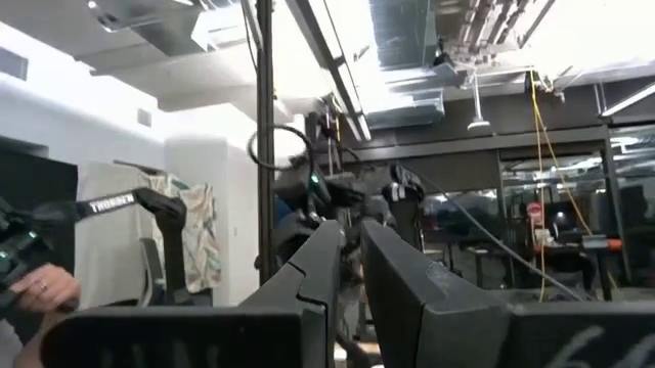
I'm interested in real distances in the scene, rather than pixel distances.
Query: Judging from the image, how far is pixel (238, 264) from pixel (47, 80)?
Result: 2.51 metres
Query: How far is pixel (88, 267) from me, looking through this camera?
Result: 2.40 metres
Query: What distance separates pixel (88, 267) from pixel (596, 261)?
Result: 5.15 metres
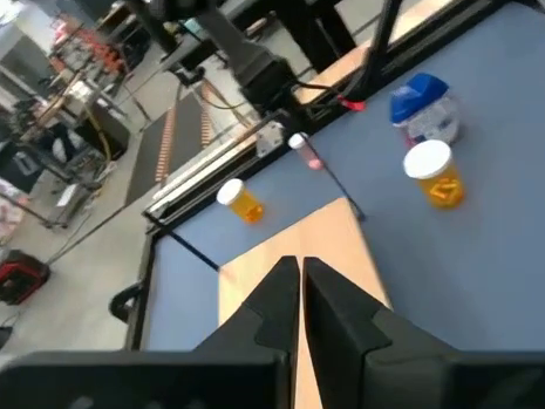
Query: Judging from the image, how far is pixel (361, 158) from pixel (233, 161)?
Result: 0.29 metres
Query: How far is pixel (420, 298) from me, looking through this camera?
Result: 0.39 metres
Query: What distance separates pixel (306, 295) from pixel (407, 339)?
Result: 0.03 metres
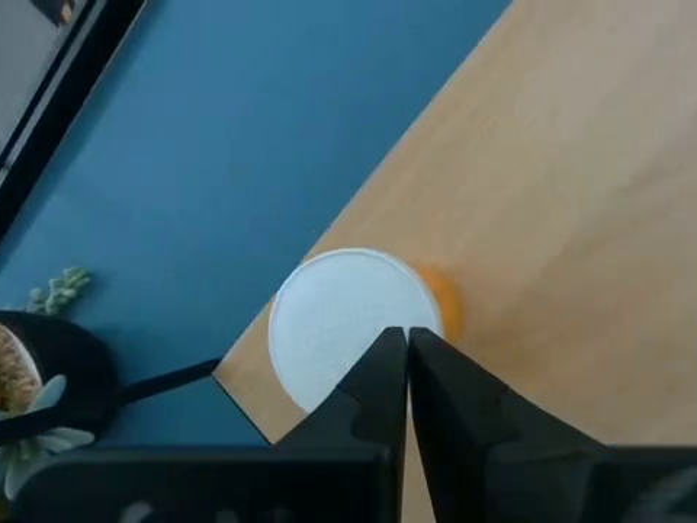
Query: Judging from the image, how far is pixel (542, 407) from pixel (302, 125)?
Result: 0.20 metres
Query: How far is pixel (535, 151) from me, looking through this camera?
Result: 0.17 metres
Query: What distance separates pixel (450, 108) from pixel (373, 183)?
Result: 0.04 metres
